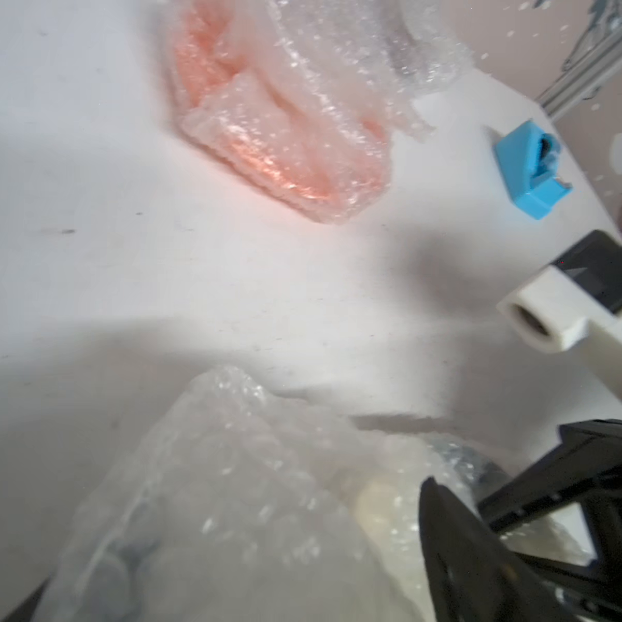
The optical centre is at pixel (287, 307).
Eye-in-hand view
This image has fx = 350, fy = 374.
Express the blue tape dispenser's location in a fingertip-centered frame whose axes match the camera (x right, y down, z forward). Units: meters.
[0.267, -0.212, 0.289]
